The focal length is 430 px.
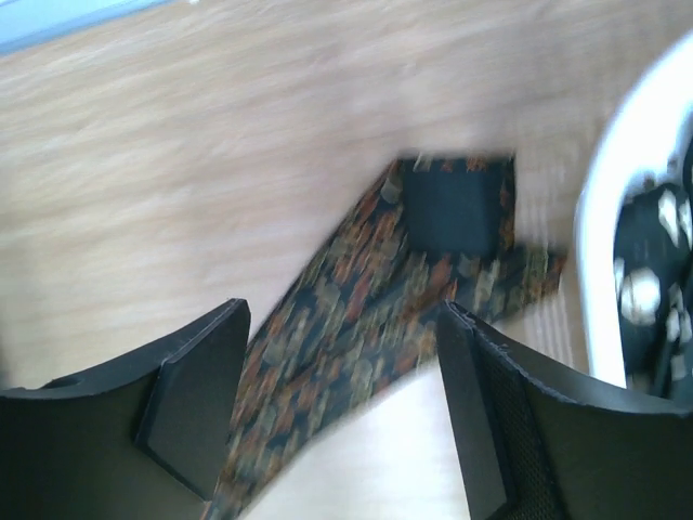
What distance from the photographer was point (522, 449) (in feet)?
0.25

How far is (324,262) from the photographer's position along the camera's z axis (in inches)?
9.07

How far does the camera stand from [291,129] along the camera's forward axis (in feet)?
0.73

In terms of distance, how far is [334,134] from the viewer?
0.22 metres

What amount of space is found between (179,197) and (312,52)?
10.8 cm

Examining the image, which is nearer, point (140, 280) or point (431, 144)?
point (431, 144)

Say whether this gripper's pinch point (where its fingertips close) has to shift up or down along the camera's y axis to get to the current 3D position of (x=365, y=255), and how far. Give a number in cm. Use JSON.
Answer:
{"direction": "up", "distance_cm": 2.0}

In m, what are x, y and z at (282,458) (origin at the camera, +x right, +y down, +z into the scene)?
(-0.040, 0.120, 0.255)

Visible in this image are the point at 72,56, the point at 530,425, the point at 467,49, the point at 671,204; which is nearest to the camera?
the point at 530,425

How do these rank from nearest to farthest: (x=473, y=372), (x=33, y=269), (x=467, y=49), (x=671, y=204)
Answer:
1. (x=473, y=372)
2. (x=671, y=204)
3. (x=467, y=49)
4. (x=33, y=269)

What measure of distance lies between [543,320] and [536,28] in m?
0.14

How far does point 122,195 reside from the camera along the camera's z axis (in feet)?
0.81

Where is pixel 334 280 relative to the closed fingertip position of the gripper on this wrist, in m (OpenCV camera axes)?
(-0.005, -0.007, 0.082)

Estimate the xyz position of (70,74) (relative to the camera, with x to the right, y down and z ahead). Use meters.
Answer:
(-0.159, -0.106, 0.240)

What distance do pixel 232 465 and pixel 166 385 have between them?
8.36 inches

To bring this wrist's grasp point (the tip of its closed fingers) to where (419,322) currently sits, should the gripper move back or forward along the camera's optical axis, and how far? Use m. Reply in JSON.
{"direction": "forward", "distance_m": 0.075}

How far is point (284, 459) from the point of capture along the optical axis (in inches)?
10.05

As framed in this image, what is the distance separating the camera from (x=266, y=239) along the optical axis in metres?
0.24

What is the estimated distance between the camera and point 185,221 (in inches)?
9.54

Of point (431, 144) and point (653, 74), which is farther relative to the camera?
point (431, 144)

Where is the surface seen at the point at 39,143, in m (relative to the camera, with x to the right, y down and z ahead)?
(-0.184, -0.069, 0.250)

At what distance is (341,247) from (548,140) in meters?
0.12

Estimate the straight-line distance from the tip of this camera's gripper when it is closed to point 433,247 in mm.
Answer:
85

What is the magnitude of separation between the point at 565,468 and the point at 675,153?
16.7 centimetres

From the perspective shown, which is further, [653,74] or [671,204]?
[671,204]

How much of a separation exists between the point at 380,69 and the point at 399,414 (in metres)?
0.18

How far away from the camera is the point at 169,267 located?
0.25 m
